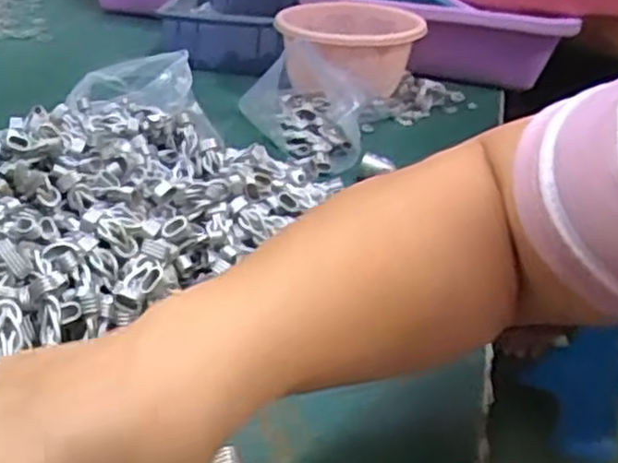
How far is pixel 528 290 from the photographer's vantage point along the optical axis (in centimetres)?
35.2

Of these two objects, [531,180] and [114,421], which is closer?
[114,421]

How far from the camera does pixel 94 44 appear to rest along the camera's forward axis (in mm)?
933

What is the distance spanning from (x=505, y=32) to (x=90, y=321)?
613mm

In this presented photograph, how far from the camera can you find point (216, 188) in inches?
18.09

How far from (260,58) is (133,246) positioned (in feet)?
1.599

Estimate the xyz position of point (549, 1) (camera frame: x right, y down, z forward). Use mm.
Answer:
(235, -239, 809)

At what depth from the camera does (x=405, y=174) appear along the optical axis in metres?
0.349

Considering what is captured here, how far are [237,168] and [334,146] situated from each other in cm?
17.2

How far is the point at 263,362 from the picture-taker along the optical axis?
10.15 inches

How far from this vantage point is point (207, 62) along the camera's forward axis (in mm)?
848

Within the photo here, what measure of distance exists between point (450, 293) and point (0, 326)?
7.64 inches

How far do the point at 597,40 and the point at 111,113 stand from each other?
28.44 inches

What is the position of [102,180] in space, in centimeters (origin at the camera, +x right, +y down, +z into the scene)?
(-12.6, -3.0, 42.9)

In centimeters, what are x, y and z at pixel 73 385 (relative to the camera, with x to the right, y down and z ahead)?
(-7.7, 5.2, 23.4)

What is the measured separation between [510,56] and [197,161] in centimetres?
44.0

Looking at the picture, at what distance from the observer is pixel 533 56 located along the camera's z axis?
0.833 meters

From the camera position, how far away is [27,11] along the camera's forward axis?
1.062 m

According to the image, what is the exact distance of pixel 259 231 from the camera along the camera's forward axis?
1.530ft
